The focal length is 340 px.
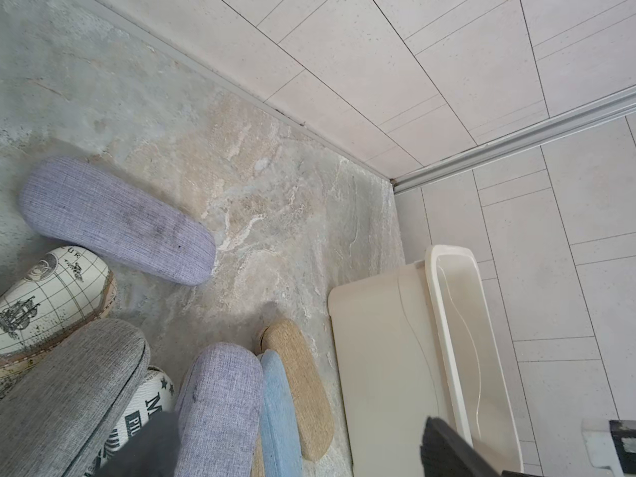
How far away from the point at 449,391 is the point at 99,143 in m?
0.417

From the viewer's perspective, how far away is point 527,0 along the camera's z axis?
0.419 m

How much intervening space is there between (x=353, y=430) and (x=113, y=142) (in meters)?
0.420

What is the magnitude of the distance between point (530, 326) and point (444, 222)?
259 mm

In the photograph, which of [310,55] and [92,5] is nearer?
[92,5]

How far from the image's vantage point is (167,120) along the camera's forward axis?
35.4 cm

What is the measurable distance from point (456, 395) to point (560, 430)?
0.434 metres

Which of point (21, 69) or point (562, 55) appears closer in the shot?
point (21, 69)

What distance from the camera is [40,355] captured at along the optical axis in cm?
20.6

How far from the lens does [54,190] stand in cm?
23.3

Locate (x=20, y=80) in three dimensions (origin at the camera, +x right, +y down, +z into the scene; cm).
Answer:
(-23.6, -11.8, 25.5)

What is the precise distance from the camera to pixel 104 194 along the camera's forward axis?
0.256 metres

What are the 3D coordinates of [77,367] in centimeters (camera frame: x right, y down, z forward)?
(-13.8, 6.9, 19.0)

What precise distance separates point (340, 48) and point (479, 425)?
57.4 cm

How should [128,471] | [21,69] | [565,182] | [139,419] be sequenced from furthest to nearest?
[565,182] > [21,69] > [139,419] > [128,471]

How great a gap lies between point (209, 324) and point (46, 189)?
18.1 cm

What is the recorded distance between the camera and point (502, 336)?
2.320 feet

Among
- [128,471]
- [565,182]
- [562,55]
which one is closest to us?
[128,471]

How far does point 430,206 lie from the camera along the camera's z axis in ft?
2.704

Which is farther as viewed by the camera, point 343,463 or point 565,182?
point 565,182

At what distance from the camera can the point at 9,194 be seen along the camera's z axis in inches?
9.26

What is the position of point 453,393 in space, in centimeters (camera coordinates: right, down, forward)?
(14.2, 15.4, 36.8)

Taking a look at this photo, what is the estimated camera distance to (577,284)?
645 mm
